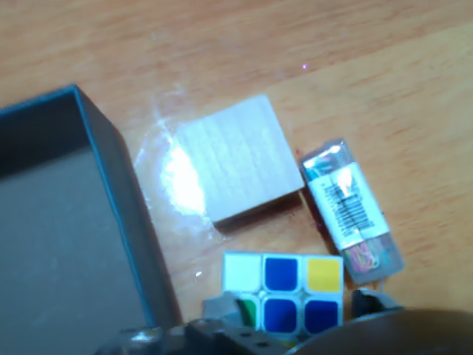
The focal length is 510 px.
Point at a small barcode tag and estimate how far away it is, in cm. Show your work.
Location: (351, 214)
Opposite edges: (333, 173), (363, 239)
Size in pixels = sqrt((363 - 333)^2 + (239 - 173)^2) = 72 px
Actual size: about 3.4 cm
Depth = focal length * actual size / size in pixels = 510 * 3.4 / 72 = 24.1 cm
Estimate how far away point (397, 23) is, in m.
0.302
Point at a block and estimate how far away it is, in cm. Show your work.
Location: (233, 143)
Opposite edges: (220, 110), (258, 206)
Size in pixels = sqrt((258 - 220)^2 + (206 - 110)^2) = 103 px
Actual size: about 5.0 cm
Depth = focal length * actual size / size in pixels = 510 * 5.0 / 103 = 24.8 cm
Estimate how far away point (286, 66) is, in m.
0.302
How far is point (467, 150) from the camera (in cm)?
29.3
